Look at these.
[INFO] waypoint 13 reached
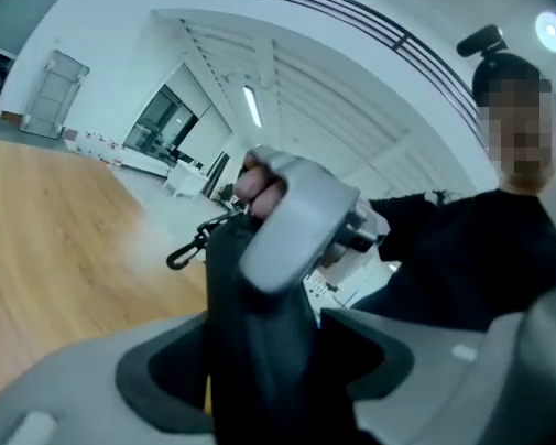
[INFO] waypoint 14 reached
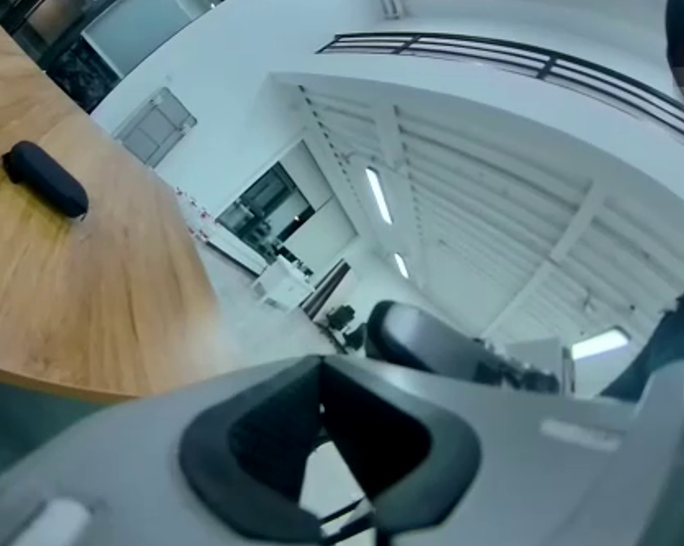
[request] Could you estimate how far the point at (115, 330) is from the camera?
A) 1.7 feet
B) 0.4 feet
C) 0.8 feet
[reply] C
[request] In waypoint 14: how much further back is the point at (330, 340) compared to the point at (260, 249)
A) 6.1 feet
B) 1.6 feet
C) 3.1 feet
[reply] C
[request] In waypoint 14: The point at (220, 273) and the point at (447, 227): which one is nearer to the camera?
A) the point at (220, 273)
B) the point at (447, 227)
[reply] B
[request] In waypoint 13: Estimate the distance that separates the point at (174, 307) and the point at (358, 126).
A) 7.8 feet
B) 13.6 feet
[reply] A
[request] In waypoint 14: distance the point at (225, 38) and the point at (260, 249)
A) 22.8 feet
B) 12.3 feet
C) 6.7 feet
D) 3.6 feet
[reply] B
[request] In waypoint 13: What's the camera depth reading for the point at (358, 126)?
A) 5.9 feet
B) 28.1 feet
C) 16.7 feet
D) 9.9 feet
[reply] A
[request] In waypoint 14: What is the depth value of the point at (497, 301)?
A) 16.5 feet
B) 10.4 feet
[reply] B
